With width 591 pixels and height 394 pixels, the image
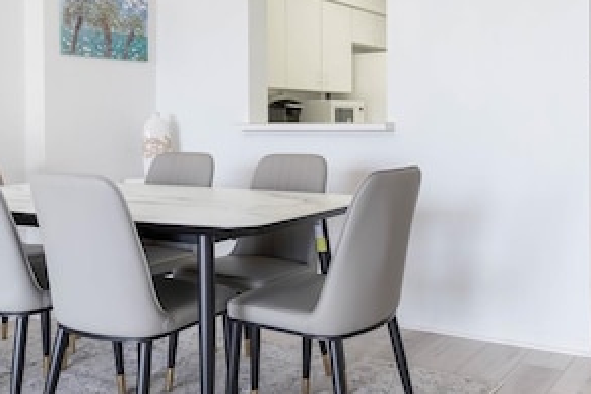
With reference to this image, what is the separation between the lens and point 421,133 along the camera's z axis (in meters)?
3.42

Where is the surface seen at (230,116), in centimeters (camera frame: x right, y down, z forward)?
(-38, -48, 412)

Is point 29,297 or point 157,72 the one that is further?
point 157,72

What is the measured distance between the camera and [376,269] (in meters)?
2.02

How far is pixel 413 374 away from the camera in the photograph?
2.84 m

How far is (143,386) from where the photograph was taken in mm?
1976

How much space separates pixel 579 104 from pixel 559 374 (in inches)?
44.4

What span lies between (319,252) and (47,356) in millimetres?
1191

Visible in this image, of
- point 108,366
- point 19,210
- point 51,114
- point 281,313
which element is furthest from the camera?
point 51,114

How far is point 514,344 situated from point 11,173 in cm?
270

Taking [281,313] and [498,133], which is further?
[498,133]

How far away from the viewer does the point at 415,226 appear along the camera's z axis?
3507 mm

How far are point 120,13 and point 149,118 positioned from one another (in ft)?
2.14

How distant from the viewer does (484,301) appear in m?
3.31

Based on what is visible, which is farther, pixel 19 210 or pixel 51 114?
pixel 51 114

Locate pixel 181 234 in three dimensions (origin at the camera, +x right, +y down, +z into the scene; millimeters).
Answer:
(-317, 101, 2017)

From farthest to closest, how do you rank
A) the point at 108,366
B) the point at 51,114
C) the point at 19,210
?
the point at 51,114
the point at 108,366
the point at 19,210

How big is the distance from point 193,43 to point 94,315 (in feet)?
8.41

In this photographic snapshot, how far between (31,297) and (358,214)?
1120mm

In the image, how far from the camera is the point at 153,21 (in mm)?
4395

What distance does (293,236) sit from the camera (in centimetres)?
290

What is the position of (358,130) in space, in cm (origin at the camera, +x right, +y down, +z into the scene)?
(33, -35, 361)

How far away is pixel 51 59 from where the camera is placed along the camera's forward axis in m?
3.83
